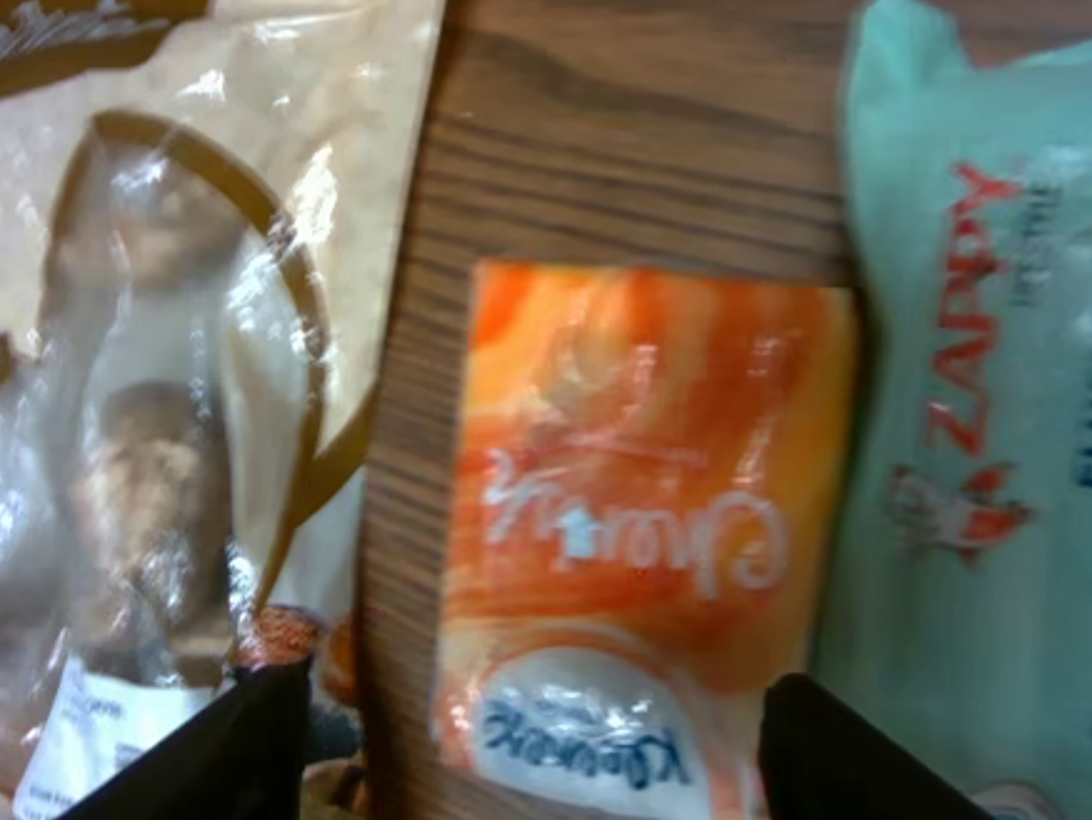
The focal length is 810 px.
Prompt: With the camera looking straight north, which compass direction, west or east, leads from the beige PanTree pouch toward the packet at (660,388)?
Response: East

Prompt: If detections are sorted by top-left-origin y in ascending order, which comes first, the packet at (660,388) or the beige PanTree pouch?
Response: The beige PanTree pouch

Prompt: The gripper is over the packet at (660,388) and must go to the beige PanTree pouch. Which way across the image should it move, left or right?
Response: Left

